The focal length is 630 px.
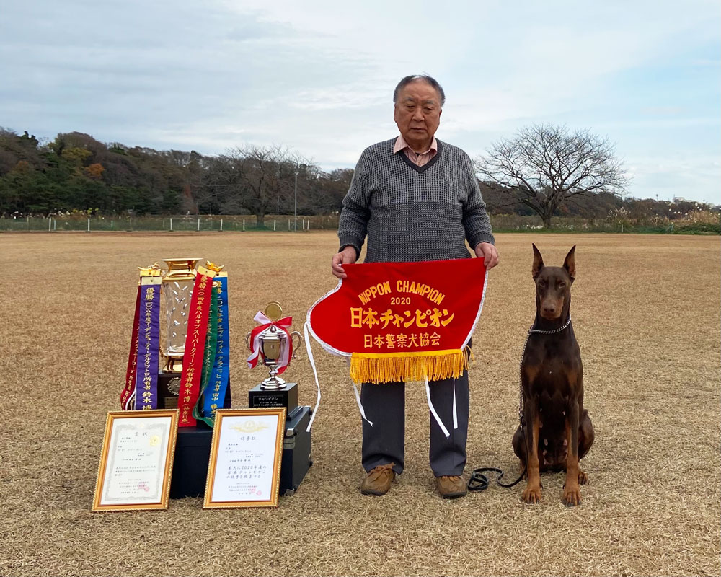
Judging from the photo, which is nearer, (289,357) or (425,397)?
(289,357)

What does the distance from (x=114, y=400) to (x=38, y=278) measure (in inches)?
393

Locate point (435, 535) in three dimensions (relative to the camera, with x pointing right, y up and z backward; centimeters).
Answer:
(35, -116, -298)

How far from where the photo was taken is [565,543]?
2.87 meters

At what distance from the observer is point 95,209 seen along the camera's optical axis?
204 ft

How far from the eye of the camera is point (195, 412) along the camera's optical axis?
362 cm

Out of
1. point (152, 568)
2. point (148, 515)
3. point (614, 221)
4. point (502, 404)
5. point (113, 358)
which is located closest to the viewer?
point (152, 568)

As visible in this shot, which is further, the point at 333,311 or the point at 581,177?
the point at 581,177

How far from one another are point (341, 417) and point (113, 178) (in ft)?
242

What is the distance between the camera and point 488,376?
6.19m

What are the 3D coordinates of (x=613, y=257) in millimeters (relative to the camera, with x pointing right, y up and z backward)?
(8278, 1004, -20766)

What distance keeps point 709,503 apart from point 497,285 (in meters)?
10.0

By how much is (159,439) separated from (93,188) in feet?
216

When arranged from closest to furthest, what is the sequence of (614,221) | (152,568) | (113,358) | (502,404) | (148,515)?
1. (152,568)
2. (148,515)
3. (502,404)
4. (113,358)
5. (614,221)

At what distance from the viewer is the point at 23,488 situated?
3531 millimetres

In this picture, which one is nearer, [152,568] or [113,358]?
[152,568]

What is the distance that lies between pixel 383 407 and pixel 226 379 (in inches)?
36.8

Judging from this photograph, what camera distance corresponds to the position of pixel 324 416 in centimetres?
496

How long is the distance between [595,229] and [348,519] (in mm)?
47922

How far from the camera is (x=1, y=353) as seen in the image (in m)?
7.03

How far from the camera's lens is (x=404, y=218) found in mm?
3453

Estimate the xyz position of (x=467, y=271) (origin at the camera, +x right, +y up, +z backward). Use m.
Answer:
(0.58, 0.09, -3.44)

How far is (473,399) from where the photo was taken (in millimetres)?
5375
